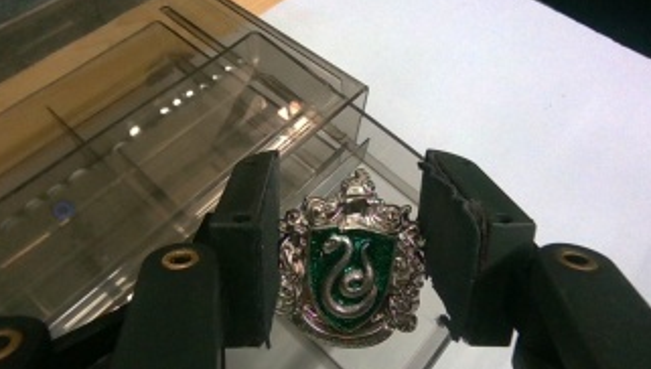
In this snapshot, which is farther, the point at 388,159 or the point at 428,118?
the point at 428,118

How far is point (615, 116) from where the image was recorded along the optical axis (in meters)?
0.309

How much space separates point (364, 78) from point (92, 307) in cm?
21.9

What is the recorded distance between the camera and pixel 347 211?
0.085m

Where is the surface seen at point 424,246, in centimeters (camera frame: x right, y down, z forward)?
(2.0, 1.2, 9.0)

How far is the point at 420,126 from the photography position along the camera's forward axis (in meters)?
0.293

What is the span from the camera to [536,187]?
27.5cm

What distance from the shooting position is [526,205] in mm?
268

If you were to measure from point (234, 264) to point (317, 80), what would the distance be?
115 millimetres

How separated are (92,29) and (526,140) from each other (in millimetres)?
263

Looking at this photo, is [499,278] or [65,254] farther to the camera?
[65,254]

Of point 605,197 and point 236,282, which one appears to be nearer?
point 236,282

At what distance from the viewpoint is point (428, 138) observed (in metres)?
0.290

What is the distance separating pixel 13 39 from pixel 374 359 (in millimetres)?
218

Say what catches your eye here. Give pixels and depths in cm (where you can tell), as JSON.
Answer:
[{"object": "crest badge", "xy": [347, 268], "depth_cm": 8.3}, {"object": "smoked clear organiser box", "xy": [84, 132]}]

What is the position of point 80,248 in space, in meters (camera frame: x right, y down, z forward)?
(-0.125, 0.033, 0.221)

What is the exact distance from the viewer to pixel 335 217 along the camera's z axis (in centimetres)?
8.4

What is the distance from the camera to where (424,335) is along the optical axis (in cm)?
22.5
